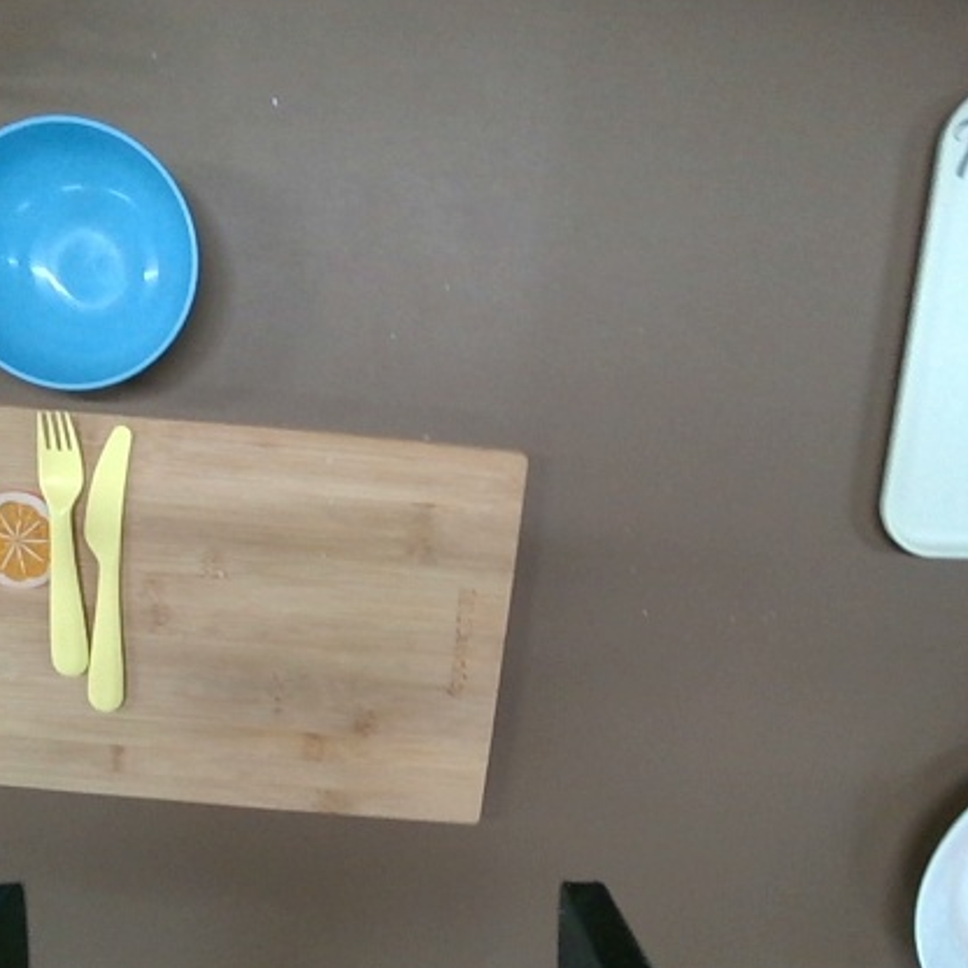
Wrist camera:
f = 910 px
Query: Would lining up on the orange at (10, 527) mean heading right? (Y/N)
Result: N
Query: Determine the axial distance between the fingertips and the cutting board at (315, 580). Answer in m.
Result: Roughly 0.378 m ahead of the tips.
Query: What's the forward offset of the orange at (10, 527) from the fingertips along the tool axis, in m?
Result: About 0.369 m, forward only.
